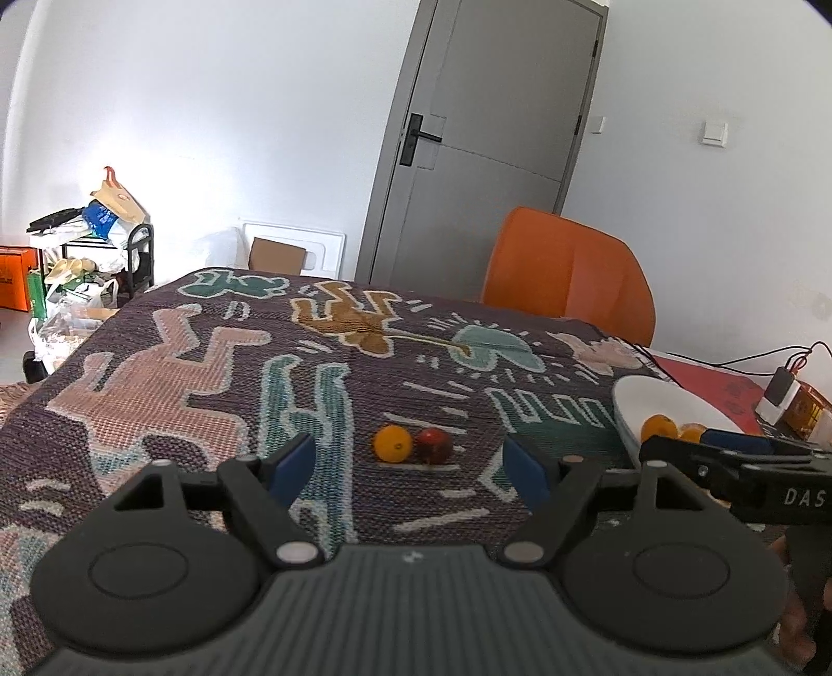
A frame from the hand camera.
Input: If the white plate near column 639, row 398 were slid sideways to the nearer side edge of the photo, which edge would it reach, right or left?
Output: right
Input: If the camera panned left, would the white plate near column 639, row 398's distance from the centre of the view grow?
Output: yes
